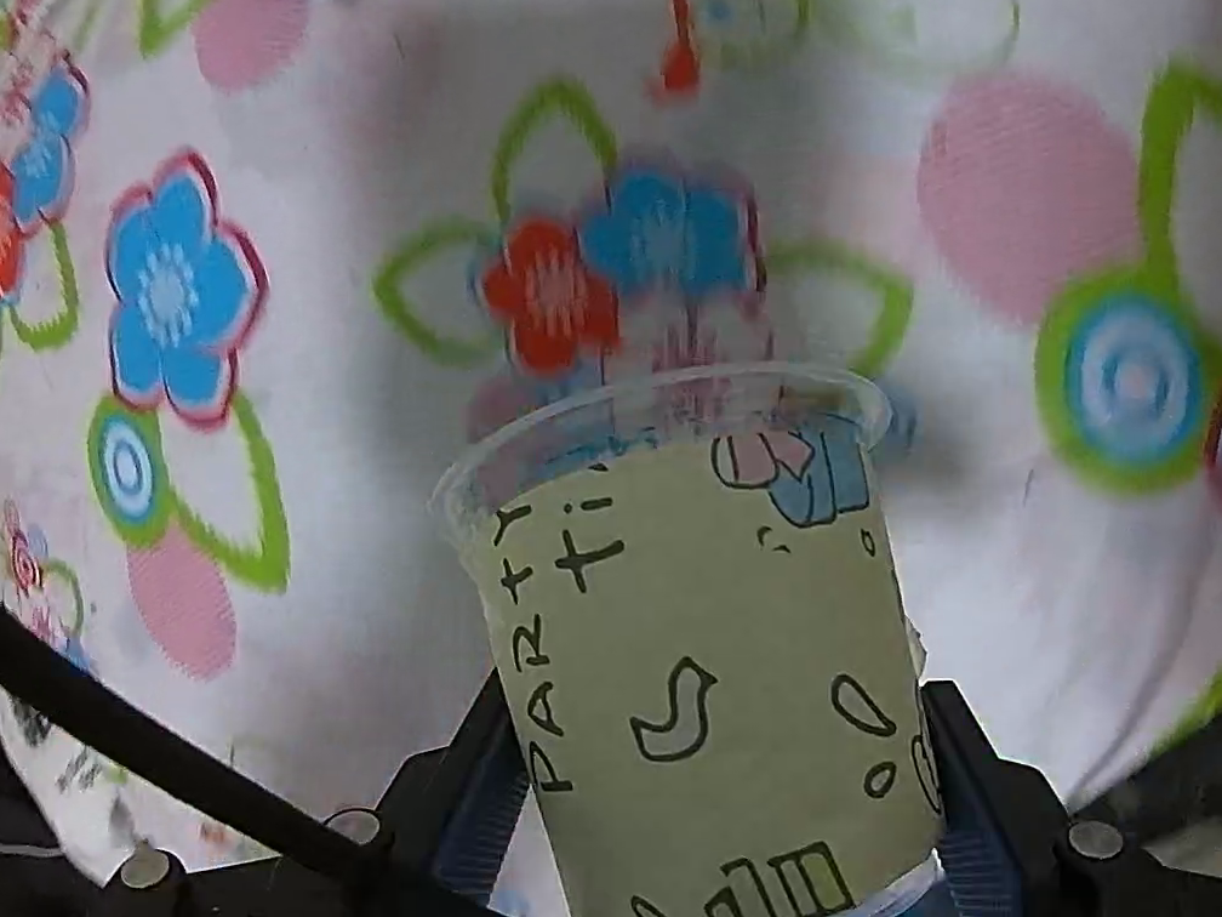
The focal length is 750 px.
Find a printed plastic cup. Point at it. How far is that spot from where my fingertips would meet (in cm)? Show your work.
Where the fingertips would meet: pixel (716, 688), depth ≈ 13.1 cm
Printed plastic cup: pixel (673, 548), depth ≈ 8.5 cm
Forward = object depth − fingertip depth = 8.5 − 13.1 = -4.6 cm
Right of the fingertips ≈ -0.5 cm
Down from the fingertips ≈ -2.8 cm
Straight-line distance = √(forward² + right² + down²) = √((-4.6)² + (-0.5)² + (-2.8)²) = 5.4 cm
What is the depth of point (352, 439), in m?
0.187
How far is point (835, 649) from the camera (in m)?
0.087
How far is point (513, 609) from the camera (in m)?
0.092
